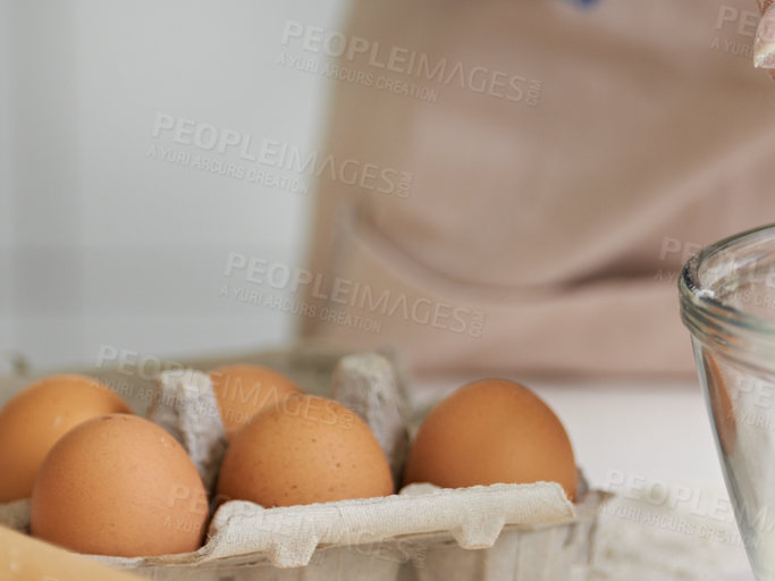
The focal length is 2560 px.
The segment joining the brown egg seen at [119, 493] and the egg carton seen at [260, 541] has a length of 3.9cm.
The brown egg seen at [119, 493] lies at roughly 65.1cm from the camera.
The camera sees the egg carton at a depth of 64.9cm.
